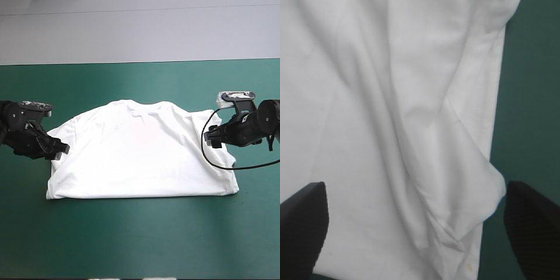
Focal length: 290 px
Quick check: how far is point (370, 211) from the T-shirt located at (312, 87)? Report lengths in mm.
Answer: About 120 mm.
Estimate how far point (393, 76) lies from point (463, 141) in the physical scene. Report lengths in mm.
Answer: About 79 mm.
What is the depth value of the T-shirt located at (312, 87)? Report lengths in mm.
Answer: About 252 mm.
depth from camera for point (431, 227)
Report lengths in mm.
Answer: About 208 mm.
